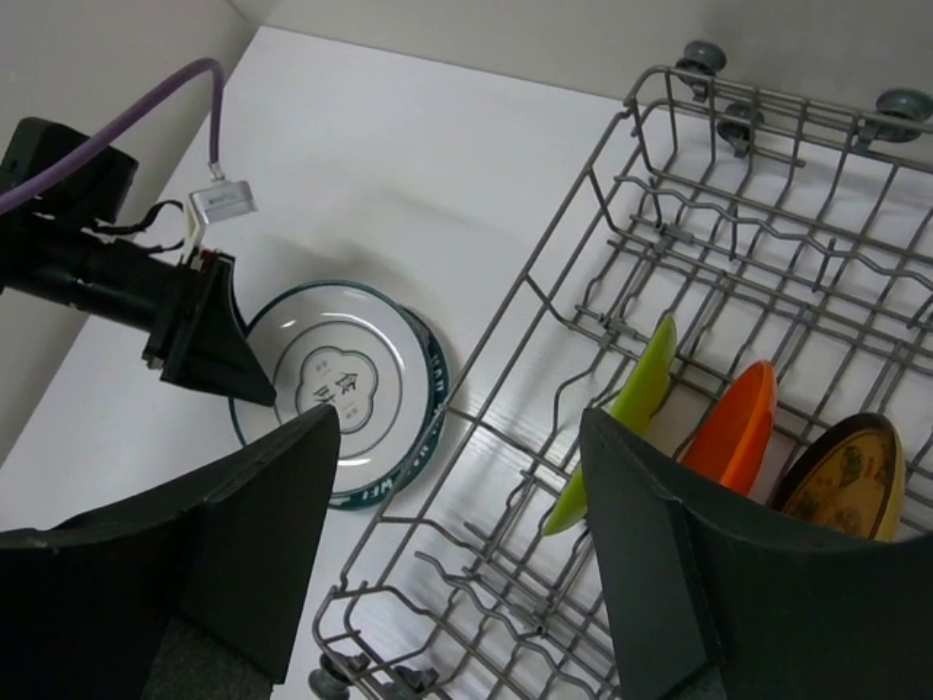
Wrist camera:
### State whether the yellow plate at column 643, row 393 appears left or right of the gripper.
right

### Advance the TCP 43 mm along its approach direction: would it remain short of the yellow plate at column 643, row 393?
yes

